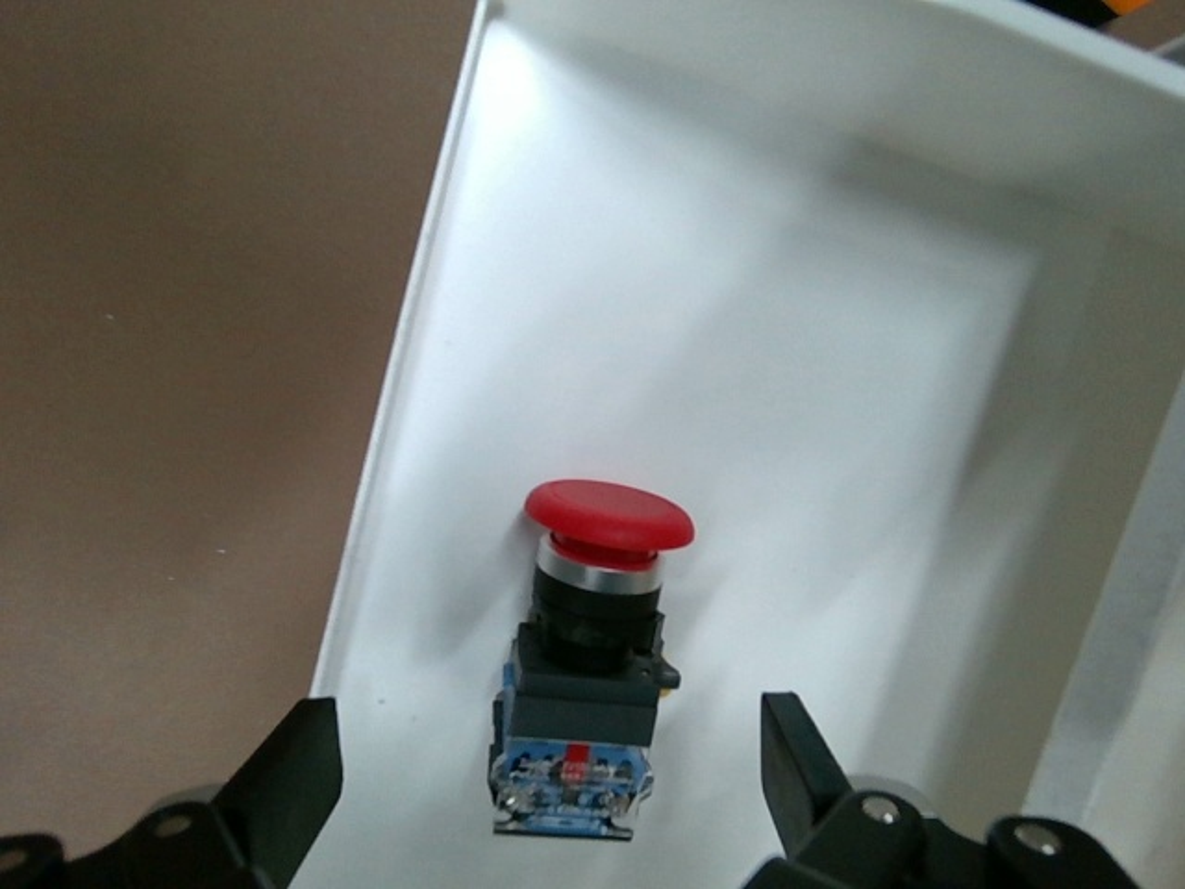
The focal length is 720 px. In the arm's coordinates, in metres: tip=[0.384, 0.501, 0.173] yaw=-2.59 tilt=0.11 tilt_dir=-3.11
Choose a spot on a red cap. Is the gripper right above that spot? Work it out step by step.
Red cap: at (602, 523)
Spot straight below the gripper: (549, 708)
Error right in the picture ≈ 0.011 m
Error up in the picture ≈ 0.045 m
Picture right, in the arm's axes = (cos(yaw), sin(yaw)) = (cos(-2.59), sin(-2.59)) = (-0.852, -0.524)
Picture up, in the arm's axes = (-sin(yaw), cos(yaw)) = (0.524, -0.852)
Move = error right · picture right + error up · picture up = 0.011 · (-0.852, -0.524) + 0.045 · (0.524, -0.852) = (0.014, -0.044) m
Target = tip + move = (0.384, 0.501) + (0.014, -0.044) = (0.398, 0.457) m
Distance to move = √(0.014² + (-0.044)²) = 0.046 m
Lined up (within 0.02 m)? 0.046 ≥ 0.02, so no
